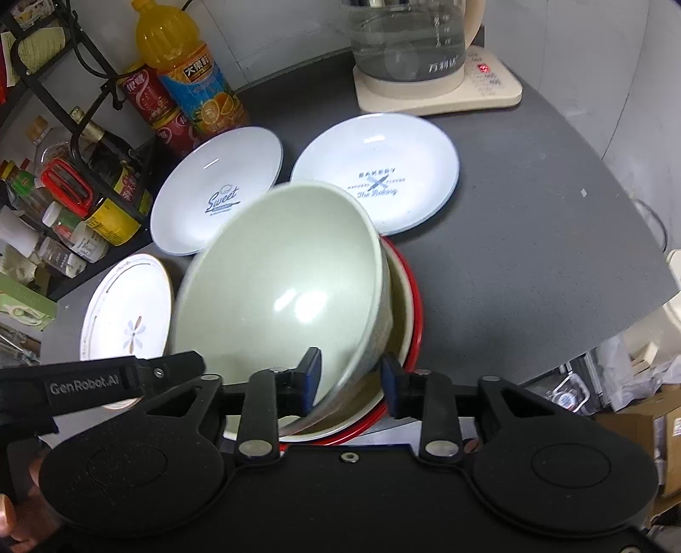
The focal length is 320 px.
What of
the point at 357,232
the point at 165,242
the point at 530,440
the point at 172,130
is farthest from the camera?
the point at 172,130

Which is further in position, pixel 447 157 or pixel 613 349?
pixel 613 349

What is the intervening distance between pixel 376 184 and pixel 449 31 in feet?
0.690

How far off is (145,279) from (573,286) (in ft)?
1.595

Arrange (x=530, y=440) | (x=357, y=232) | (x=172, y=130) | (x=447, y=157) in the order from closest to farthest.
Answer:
(x=530, y=440) → (x=357, y=232) → (x=447, y=157) → (x=172, y=130)

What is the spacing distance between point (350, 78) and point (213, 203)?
0.959 feet

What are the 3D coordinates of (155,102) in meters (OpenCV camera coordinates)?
(-0.291, -0.266, 0.345)

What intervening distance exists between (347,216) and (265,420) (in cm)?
11.5

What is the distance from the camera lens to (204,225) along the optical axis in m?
0.370

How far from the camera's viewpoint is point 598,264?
0.794 ft

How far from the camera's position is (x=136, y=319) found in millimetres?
338

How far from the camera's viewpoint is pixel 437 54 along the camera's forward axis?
0.284 m

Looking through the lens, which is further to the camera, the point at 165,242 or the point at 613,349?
the point at 613,349

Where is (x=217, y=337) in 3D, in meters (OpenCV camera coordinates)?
(-0.085, 0.036, 0.185)

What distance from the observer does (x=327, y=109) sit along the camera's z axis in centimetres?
40.9

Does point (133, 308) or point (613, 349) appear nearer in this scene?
point (133, 308)

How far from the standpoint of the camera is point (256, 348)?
0.627ft

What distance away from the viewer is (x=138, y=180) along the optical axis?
366 millimetres

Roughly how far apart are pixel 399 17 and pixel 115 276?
1.589ft

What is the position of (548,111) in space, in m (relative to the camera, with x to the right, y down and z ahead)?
(0.274, -0.236, 0.327)

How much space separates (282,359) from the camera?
18.8cm

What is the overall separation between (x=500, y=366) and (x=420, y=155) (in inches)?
9.14

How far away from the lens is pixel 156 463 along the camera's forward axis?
44mm
